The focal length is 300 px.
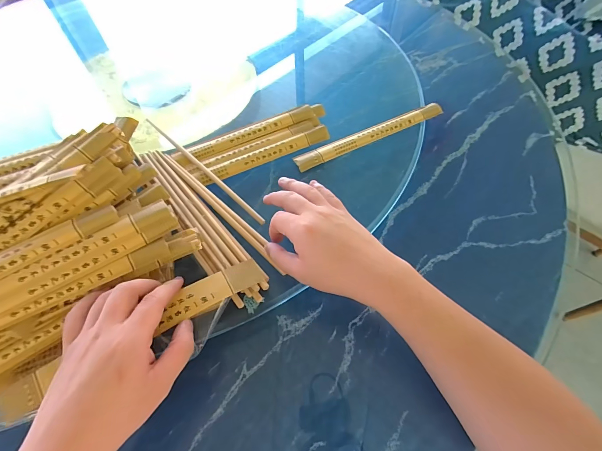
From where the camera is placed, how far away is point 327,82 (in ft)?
1.86

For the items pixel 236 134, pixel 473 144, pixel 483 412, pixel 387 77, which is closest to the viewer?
pixel 483 412

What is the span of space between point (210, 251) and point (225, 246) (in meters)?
0.02

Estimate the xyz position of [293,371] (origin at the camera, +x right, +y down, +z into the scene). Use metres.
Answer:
(-0.008, 0.158, 0.322)

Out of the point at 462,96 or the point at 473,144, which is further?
the point at 462,96

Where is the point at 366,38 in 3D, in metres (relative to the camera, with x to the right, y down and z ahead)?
(0.143, -0.407, 0.646)

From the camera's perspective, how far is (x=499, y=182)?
0.46 meters

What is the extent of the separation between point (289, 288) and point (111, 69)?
160.9cm

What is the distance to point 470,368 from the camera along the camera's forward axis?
25.1cm

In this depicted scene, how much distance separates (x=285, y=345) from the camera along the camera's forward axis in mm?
338

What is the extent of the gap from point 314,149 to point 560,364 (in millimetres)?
1147

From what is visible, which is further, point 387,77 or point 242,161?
point 387,77

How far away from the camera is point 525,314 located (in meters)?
0.36

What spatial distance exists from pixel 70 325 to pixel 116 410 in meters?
0.09

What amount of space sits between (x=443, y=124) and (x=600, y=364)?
1.12 m

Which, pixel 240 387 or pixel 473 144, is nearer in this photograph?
pixel 240 387

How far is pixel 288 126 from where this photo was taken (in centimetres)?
46.1

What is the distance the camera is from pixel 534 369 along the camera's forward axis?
0.26 metres

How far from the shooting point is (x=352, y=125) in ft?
1.60

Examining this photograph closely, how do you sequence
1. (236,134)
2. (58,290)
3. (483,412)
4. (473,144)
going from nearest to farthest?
(483,412)
(58,290)
(236,134)
(473,144)

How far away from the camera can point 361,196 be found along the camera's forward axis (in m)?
0.42

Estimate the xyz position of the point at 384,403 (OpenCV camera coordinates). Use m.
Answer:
(0.086, 0.184, 0.308)

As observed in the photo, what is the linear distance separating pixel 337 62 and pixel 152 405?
62.1 cm
